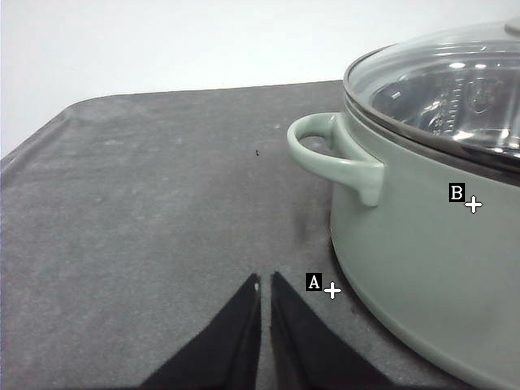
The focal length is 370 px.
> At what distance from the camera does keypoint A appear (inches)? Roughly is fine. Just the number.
11
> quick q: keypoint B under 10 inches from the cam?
yes
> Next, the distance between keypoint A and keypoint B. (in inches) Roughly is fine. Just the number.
6
